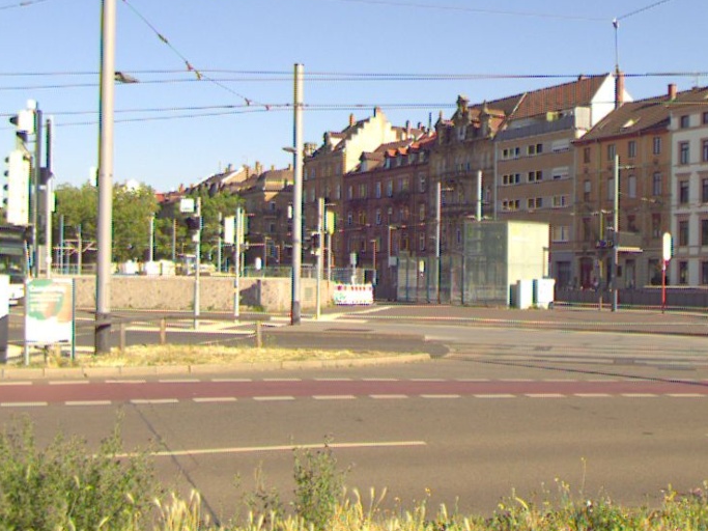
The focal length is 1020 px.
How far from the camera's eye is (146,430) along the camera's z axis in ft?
30.7

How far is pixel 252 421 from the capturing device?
31.6ft

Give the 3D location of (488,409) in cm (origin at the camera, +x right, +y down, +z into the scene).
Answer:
(145, 148, 1088)

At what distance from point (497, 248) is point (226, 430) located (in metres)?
42.3

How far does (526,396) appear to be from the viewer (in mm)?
11871

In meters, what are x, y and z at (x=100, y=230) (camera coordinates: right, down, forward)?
(-4.42, -0.58, 17.99)

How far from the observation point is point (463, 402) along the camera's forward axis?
11264 millimetres

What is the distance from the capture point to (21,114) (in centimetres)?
2049

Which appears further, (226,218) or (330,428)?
(226,218)

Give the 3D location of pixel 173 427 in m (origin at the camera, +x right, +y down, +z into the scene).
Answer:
(-1.64, 1.42, 9.37)

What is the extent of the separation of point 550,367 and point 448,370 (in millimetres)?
1989

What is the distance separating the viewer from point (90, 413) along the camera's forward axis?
10087mm

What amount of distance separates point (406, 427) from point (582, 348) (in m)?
11.4

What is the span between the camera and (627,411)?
1097 centimetres

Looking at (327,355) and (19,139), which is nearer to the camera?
(327,355)

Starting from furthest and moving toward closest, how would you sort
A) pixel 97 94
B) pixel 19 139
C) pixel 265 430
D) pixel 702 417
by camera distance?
pixel 19 139 → pixel 97 94 → pixel 702 417 → pixel 265 430

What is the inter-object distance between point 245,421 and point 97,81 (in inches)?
395

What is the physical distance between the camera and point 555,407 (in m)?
11.2

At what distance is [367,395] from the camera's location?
453 inches

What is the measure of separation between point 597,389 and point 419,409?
3261 millimetres

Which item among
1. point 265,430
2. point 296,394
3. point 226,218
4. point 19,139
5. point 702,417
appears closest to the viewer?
point 265,430

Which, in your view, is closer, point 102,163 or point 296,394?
point 296,394

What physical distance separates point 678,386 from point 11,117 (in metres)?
13.8
